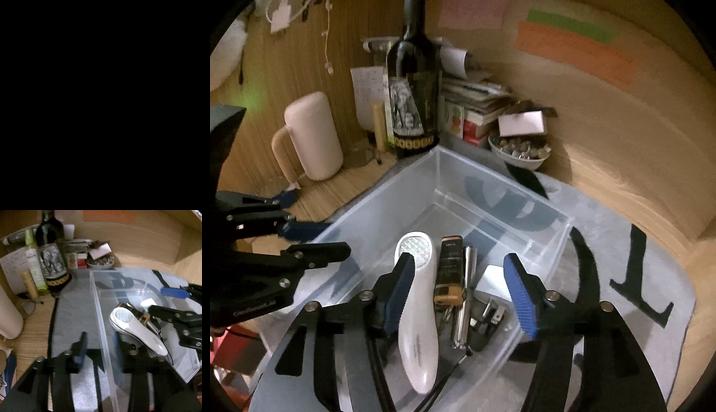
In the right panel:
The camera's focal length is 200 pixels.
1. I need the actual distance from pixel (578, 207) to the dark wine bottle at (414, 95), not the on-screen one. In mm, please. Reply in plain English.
About 289 millimeters apart.
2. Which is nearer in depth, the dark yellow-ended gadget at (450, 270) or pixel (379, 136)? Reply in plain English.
the dark yellow-ended gadget at (450, 270)
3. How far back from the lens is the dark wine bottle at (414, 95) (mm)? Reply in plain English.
The depth is 215 millimeters.
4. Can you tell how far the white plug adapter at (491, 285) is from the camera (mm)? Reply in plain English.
I'd say 157 millimeters.
